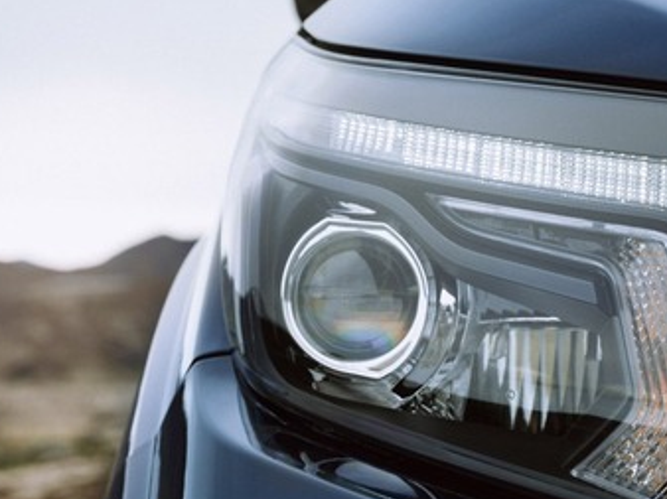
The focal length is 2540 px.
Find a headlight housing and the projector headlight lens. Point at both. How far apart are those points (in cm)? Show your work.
Headlight housing: pixel (537, 294), depth ~ 128.8 cm
Projector headlight lens: pixel (356, 296), depth ~ 132.6 cm
Offset across the image ~ 9.6 cm
Depth offset = 132.6 - 128.8 = 3.8 cm
Total distance = sqrt(offset across the image**2 + depth offset**2) = sqrt(9.6**2 + 3.8**2) = 10.3 cm
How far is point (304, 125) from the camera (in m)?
1.39
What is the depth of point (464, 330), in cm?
130.0
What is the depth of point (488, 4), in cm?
137.0
